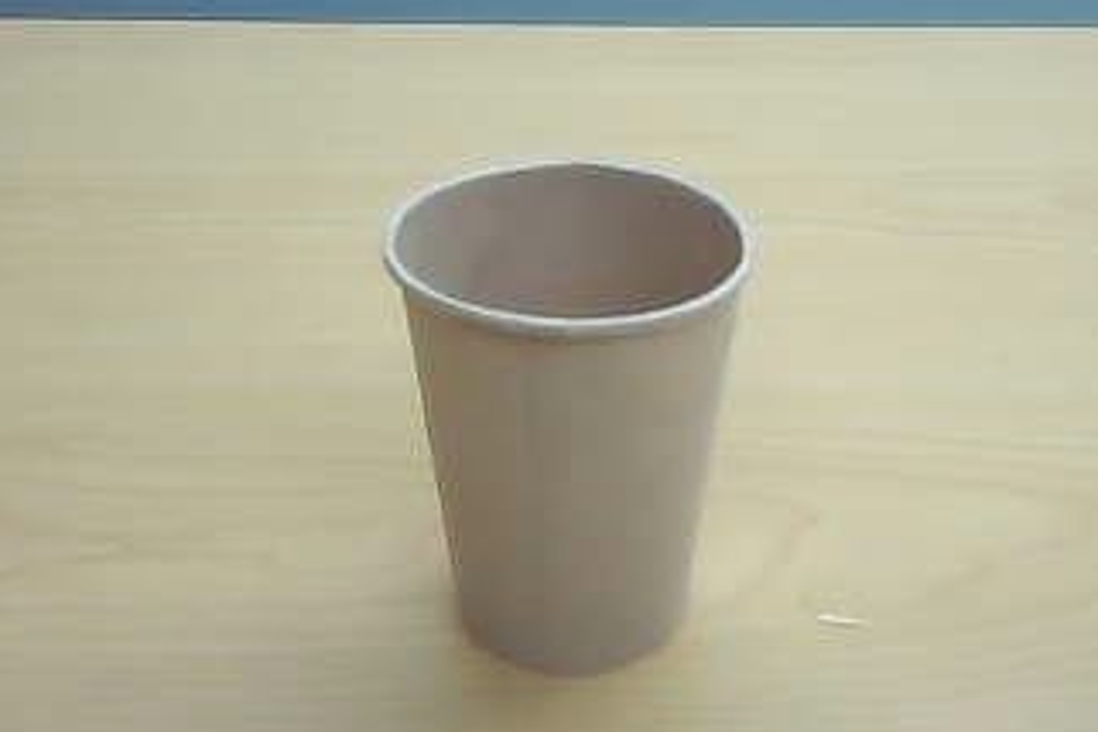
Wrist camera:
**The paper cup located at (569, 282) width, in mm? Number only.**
59

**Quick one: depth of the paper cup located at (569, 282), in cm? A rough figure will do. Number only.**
35

